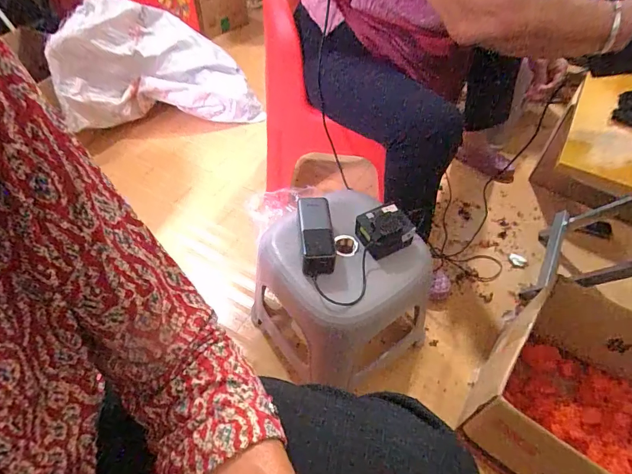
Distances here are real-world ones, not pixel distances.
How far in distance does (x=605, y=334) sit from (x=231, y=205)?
3.197ft

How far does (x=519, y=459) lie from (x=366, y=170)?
829 millimetres

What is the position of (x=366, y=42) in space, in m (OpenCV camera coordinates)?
(0.107, -0.409, 0.811)

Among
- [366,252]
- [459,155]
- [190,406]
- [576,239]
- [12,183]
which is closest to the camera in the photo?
[12,183]

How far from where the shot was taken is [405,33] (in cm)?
79.1

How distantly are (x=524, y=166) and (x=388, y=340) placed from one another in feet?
2.675

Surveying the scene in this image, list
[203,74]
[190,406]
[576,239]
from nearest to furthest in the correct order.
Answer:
[190,406], [576,239], [203,74]

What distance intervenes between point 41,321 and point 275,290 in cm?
45.2

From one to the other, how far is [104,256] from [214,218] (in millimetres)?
951

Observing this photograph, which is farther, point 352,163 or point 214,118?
point 214,118

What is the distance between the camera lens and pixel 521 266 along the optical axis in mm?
1046

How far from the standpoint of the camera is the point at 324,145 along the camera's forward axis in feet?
3.337

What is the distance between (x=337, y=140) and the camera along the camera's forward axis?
93.8cm

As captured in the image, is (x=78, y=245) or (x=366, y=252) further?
(x=366, y=252)

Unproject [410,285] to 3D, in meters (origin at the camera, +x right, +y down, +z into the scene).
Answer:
(0.153, 0.079, 0.627)

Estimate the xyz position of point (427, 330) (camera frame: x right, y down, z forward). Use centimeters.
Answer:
(26.2, 22.0, 90.4)

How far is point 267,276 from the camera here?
0.700 meters

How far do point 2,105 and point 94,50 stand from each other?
1.381 metres

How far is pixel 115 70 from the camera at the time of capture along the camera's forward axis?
1322mm

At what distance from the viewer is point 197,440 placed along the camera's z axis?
267mm

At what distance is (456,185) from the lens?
1216 mm

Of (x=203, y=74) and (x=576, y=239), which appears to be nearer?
(x=576, y=239)

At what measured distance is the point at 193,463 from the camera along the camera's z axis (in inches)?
10.21
